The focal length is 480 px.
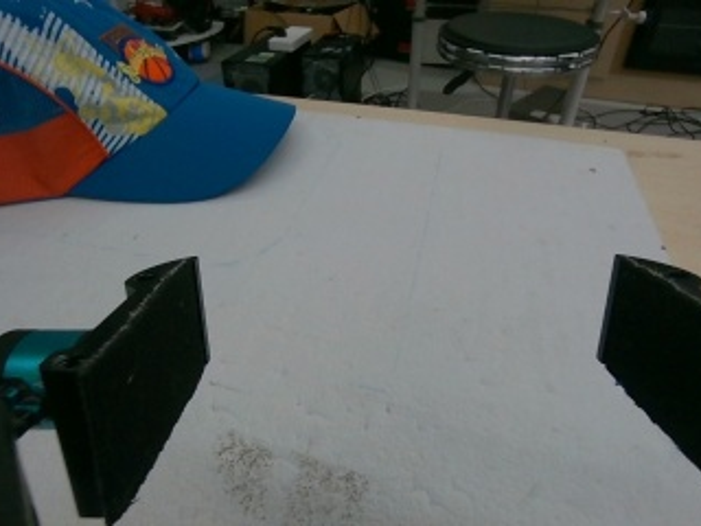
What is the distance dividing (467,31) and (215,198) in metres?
0.838

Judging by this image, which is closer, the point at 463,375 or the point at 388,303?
the point at 463,375

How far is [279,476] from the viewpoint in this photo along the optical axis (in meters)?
0.152

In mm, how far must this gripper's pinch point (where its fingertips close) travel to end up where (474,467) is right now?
80

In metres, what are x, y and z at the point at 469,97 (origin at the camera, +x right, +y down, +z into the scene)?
(0.585, -0.811, 2.327)

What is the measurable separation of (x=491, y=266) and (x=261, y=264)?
0.113 metres

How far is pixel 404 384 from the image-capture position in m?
0.180

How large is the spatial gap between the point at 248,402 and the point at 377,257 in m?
0.099

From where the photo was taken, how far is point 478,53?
89.5cm

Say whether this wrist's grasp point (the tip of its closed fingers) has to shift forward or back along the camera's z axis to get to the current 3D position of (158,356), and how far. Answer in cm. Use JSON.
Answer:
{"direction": "back", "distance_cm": 3.4}

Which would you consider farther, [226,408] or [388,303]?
[388,303]

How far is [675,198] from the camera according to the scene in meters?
0.315

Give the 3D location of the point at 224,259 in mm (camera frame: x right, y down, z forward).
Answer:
(-63, -2, 237)

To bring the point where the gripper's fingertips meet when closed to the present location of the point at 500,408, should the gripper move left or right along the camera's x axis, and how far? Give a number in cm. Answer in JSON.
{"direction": "right", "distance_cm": 4.5}

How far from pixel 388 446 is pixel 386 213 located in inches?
5.63

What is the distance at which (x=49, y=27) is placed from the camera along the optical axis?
25.9 centimetres

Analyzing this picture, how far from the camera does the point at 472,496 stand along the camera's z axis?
147 millimetres

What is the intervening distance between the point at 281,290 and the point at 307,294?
0.042 feet

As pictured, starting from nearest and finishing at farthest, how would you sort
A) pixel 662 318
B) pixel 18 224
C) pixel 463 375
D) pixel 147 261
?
pixel 662 318 → pixel 463 375 → pixel 147 261 → pixel 18 224

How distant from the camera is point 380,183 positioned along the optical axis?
0.978 feet

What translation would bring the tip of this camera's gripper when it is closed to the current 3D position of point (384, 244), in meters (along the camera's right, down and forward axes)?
(0.008, -0.016, 0.136)

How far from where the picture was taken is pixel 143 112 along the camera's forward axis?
283mm

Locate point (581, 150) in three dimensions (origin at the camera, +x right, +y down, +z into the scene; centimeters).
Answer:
(16.6, -8.1, 34.0)

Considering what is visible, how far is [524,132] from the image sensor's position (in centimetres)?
39.3

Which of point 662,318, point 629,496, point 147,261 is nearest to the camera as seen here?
point 662,318

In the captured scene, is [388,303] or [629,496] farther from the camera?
[388,303]

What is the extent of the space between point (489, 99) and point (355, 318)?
2.338 metres
